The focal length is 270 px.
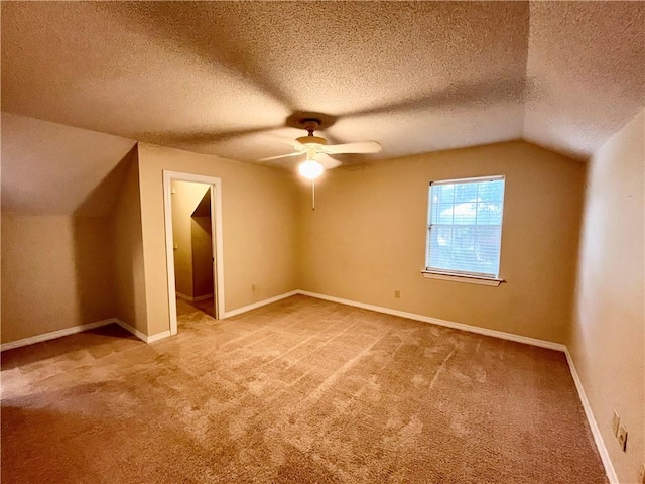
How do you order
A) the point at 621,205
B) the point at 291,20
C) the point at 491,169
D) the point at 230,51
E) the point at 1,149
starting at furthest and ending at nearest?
the point at 491,169 > the point at 1,149 > the point at 621,205 > the point at 230,51 > the point at 291,20

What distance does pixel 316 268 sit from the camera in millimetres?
5078

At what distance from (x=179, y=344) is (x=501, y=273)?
13.0 feet

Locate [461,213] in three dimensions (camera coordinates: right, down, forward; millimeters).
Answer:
(1845, -382, 3557)

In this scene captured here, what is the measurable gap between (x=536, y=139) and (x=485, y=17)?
221cm

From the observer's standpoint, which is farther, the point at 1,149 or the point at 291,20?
the point at 1,149

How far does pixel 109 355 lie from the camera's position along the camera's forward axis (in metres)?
2.93

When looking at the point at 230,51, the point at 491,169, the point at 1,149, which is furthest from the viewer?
the point at 491,169

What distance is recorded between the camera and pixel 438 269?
3.77m

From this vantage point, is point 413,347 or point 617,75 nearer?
point 617,75

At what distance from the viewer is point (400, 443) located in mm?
1757

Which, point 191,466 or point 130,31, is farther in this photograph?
point 191,466

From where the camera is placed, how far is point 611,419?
158 cm

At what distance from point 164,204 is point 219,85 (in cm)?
201

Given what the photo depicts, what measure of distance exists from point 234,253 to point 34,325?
248 cm

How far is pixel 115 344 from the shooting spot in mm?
3203

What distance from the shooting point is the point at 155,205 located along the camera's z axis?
3.19m

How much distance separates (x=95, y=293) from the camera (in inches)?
147

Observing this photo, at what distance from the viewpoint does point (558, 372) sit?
255 centimetres

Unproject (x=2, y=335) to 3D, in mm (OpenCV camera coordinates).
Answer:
(-3673, 1070, 3066)

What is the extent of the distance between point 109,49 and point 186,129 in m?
1.23

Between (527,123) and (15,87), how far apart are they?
3.92 metres

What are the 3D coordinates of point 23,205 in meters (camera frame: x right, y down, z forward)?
(-3.39, -0.42, 3.03)
